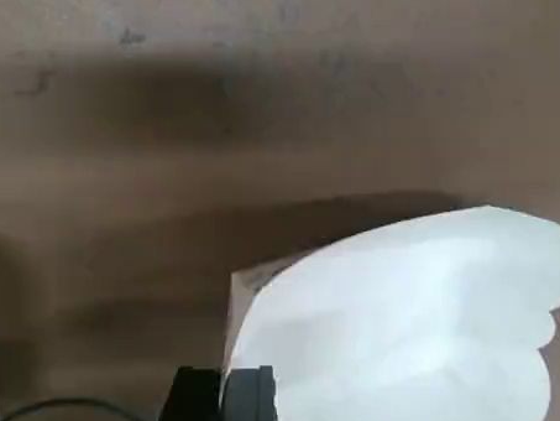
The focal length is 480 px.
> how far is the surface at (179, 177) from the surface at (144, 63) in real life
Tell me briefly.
About 4.3 cm, straight-line.
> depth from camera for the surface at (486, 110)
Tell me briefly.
Around 20.5 cm.
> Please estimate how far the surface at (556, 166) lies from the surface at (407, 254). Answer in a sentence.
That's roughly 8.1 cm.
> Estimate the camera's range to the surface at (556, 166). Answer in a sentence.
I'd say 22.2 cm.
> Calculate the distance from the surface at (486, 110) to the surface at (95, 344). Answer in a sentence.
They're about 19.2 cm apart.
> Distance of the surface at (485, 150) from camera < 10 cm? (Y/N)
N.
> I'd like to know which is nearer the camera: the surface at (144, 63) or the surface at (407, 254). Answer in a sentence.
The surface at (144, 63) sits closer.
